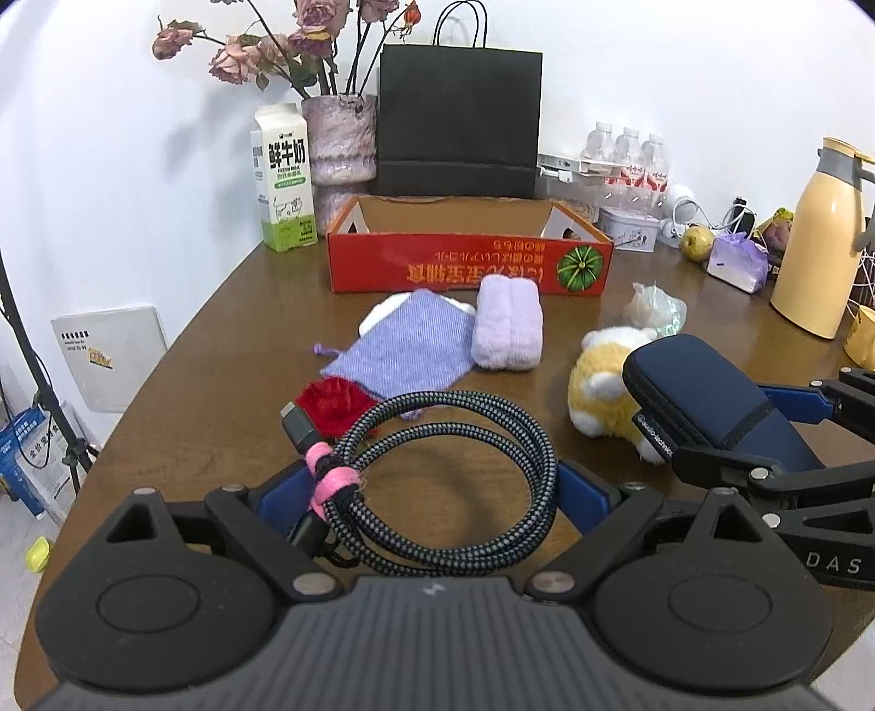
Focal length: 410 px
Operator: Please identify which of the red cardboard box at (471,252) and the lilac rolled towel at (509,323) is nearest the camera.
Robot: the lilac rolled towel
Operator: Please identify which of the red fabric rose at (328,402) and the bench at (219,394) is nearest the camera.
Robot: the red fabric rose
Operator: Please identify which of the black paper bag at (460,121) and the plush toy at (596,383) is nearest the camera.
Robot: the plush toy
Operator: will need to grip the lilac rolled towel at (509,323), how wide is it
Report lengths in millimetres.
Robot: ~54 millimetres
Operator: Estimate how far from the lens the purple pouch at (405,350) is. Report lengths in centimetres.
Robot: ~33.9 centimetres
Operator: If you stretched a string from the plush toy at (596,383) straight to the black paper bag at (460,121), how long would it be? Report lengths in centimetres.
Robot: ~50.2 centimetres
